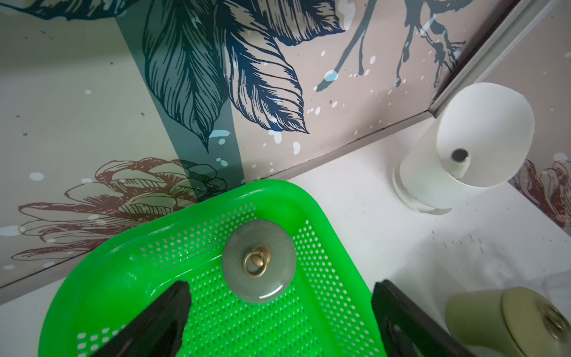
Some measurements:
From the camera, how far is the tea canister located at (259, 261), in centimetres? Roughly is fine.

about 20 cm

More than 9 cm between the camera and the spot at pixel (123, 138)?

yep

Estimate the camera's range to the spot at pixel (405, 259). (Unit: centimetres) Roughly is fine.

about 32 cm

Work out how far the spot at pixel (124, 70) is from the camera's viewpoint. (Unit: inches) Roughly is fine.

about 7 in

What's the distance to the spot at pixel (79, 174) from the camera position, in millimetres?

about 225 mm

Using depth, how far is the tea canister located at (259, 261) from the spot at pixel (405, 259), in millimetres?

about 256 mm

